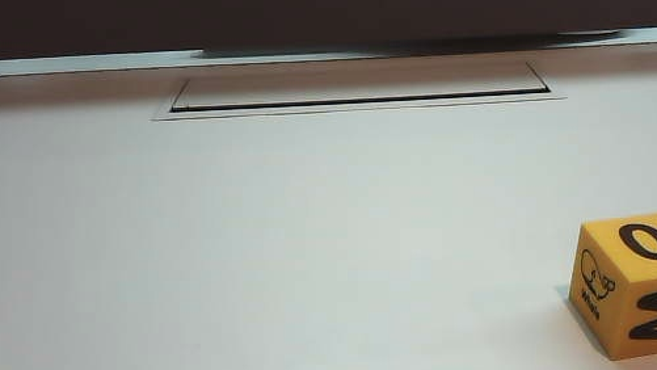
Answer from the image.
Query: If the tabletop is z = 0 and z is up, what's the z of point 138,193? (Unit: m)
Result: 0.000
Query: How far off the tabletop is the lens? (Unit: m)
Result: 0.222
